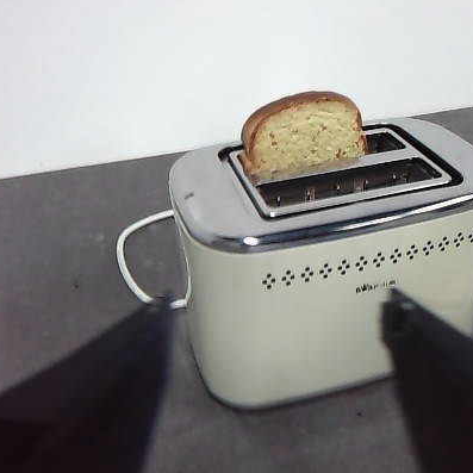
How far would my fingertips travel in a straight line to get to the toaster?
223 mm
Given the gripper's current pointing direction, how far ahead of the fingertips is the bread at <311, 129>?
306 mm
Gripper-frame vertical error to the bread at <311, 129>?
down by 27 mm
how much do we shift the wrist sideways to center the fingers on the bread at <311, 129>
right by 25 mm
